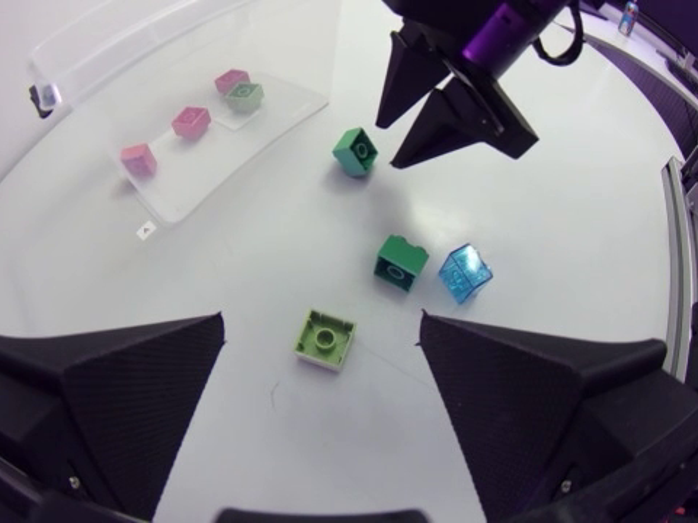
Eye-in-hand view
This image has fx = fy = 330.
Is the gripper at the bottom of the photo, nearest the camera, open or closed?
It is open, with its two black jaws spread apart.
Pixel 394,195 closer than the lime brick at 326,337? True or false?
false
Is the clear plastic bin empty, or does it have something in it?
The clear plastic bin has some toy bricks in it.
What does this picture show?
It shows a white table with green, blue and pink toy bricks, some of them in a clear plastic bin, with black gripper jaws at the bottom and another gripper reaching in from the top.
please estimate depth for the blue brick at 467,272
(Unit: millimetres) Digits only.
219
